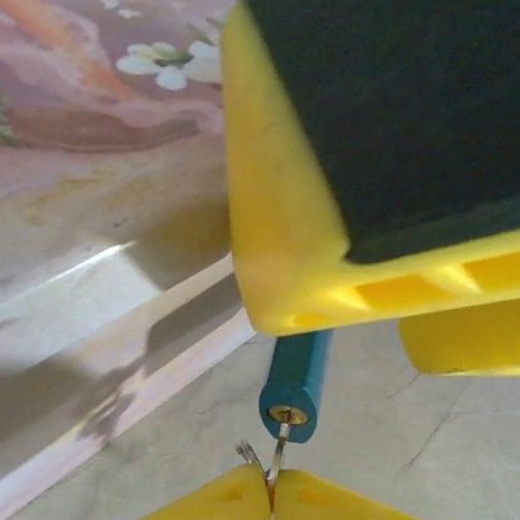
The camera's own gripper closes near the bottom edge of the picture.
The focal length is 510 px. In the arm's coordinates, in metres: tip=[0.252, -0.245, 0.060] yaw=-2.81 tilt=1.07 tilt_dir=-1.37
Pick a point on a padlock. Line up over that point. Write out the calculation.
Padlock: pixel (296, 380)
Where the gripper would land: (274, 499)
Offset right in the picture ≈ 0.000 m
Offset up in the picture ≈ 0.016 m
Picture right, in the arm's axes = (cos(yaw), sin(yaw)) = (cos(-2.81), sin(-2.81)) = (-0.946, -0.326)
Picture up, in the arm's axes = (-sin(yaw), cos(yaw)) = (0.326, -0.946)
Move = offset right * picture right + offset up * picture up = 0.000 * (-0.946, -0.326) + 0.016 * (0.326, -0.946) = (0.005, -0.015) m
New position = tip + move = (0.252, -0.245) + (0.005, -0.015) = (0.257, -0.260) m
Length of the move = sqrt(0.005^2 + (-0.015)^2) = 0.016 m
Lined up before moving (within 0.02 m)? 0.016 < 0.02, so yes
